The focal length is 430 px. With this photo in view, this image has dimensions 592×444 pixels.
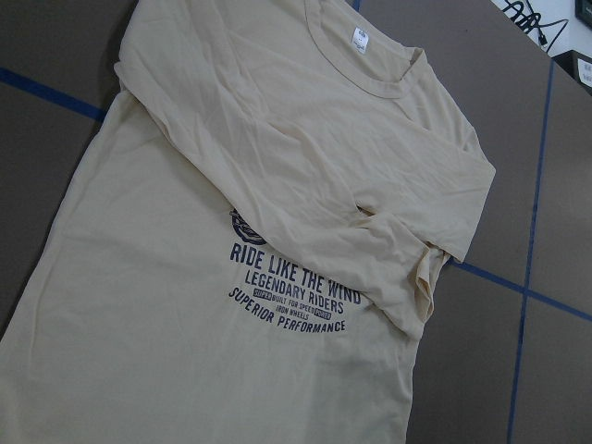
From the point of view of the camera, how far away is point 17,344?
295 millimetres

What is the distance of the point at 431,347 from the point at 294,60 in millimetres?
365

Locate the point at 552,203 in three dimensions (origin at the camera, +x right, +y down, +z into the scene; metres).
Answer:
(0.413, -0.035, 0.692)

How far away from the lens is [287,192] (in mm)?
420

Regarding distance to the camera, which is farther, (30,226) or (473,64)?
(473,64)

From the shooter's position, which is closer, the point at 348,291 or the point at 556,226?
the point at 348,291

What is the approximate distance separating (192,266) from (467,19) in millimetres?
520

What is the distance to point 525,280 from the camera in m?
0.636

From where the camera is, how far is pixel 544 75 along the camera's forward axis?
2.324 feet

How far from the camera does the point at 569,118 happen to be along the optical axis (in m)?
0.744

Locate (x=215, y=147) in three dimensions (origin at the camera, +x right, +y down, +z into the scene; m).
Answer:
(-0.073, -0.069, 0.384)

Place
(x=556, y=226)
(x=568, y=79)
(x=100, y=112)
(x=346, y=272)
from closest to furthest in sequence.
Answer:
1. (x=100, y=112)
2. (x=346, y=272)
3. (x=556, y=226)
4. (x=568, y=79)

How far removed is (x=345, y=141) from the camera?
1.532 feet

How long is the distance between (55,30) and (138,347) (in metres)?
0.250

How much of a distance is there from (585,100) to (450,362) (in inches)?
22.83

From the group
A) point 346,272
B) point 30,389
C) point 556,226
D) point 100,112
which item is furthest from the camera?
point 556,226

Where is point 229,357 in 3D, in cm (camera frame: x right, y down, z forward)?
(-5.8, 11.6, 37.5)

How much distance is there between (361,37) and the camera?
0.492 metres

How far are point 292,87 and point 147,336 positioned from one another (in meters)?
0.271

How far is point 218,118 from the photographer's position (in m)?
0.388

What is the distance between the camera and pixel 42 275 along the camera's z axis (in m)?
0.305

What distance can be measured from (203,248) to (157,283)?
0.048 meters

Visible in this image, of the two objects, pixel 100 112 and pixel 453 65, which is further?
pixel 453 65
